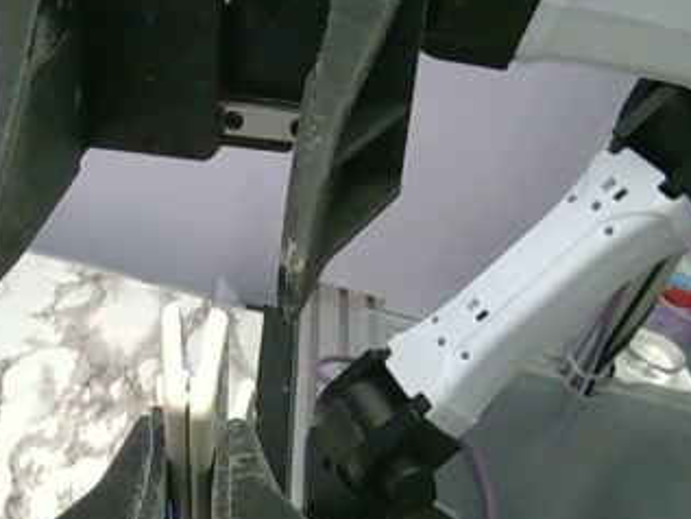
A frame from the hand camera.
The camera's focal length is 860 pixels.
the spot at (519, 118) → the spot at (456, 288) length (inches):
7.3
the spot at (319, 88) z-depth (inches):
7.6
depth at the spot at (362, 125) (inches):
8.8
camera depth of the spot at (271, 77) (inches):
9.6
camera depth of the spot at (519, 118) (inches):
31.0
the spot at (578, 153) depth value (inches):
31.7
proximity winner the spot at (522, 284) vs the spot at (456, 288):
spot at (522, 284)
